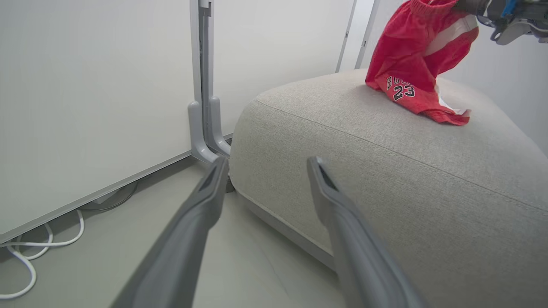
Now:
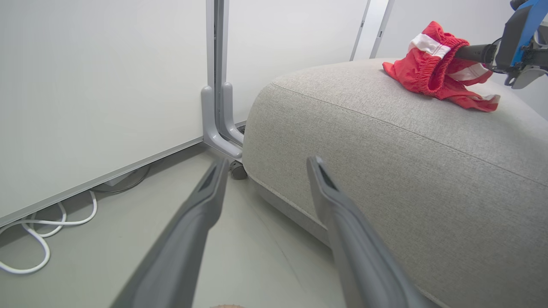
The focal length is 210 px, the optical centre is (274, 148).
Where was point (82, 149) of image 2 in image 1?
[68, 170]
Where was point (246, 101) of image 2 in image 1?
[234, 113]
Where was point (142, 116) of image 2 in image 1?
[128, 133]
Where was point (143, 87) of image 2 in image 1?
[129, 105]
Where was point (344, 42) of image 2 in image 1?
[330, 52]
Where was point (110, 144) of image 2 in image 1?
[96, 163]
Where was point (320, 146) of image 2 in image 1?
[302, 162]
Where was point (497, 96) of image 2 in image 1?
[469, 111]
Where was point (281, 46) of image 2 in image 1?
[268, 59]
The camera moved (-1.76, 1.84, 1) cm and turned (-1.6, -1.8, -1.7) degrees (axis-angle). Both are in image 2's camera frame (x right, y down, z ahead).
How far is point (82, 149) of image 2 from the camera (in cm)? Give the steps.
Same point in image 1: (68, 170)
Lens distortion: too large to triangulate
Depth ≈ 42.0 cm
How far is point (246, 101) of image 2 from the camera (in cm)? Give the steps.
Same point in image 1: (234, 113)
Lens distortion: small
Corrected for the turn = (234, 113) rotated by (1.6, 1.8, 1.7) degrees = (242, 106)
Parallax in y = 106 − 101 = 5 px, too small to triangulate
Depth ≈ 77.9 cm
